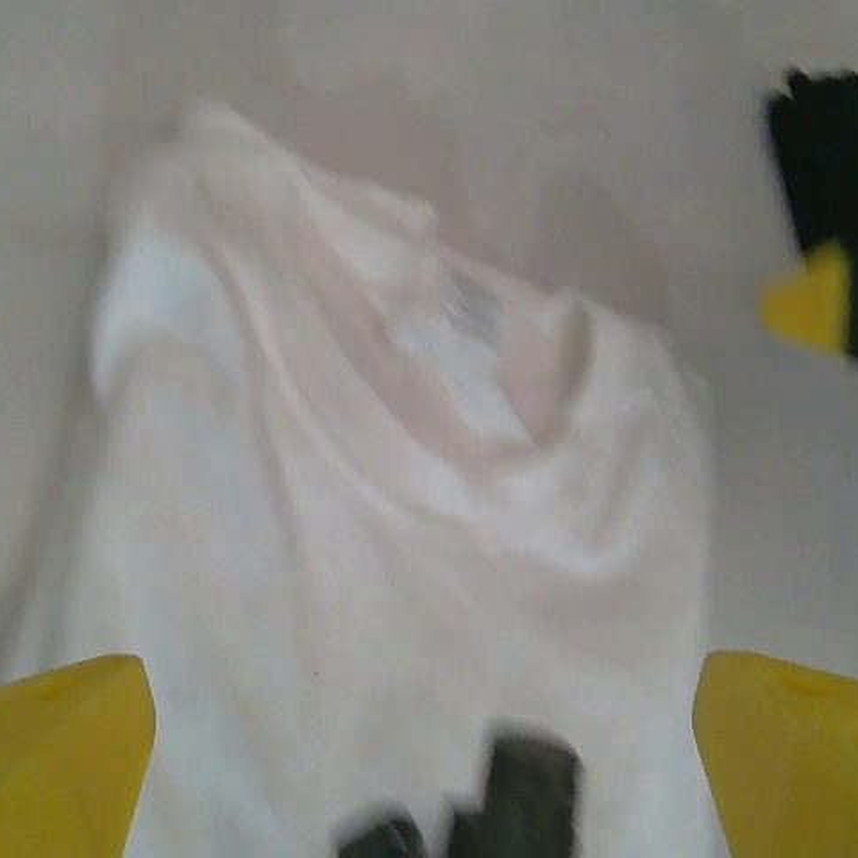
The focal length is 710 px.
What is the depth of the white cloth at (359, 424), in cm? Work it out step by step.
Real size: about 21.9 cm
Edges: (359, 183), (359, 808)
Size in pixels = 808 - 183 = 625 px
Depth = focal length * real size / size in pixels = 710 * 21.9 / 625 = 24.9 cm
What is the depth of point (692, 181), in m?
0.392
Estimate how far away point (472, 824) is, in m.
0.213
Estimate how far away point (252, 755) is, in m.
0.203
